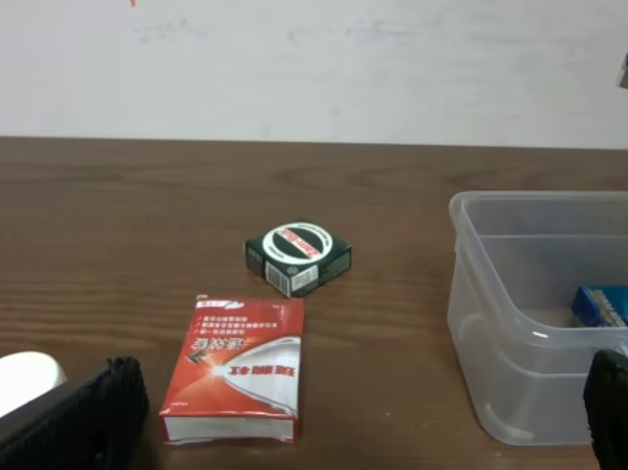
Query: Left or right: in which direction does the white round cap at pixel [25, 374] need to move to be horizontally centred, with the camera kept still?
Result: right
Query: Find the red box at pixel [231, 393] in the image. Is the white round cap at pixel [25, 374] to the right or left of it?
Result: left
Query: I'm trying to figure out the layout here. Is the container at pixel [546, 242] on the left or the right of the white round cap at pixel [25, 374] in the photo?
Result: right
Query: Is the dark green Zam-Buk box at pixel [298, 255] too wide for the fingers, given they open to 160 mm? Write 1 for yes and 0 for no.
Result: 0
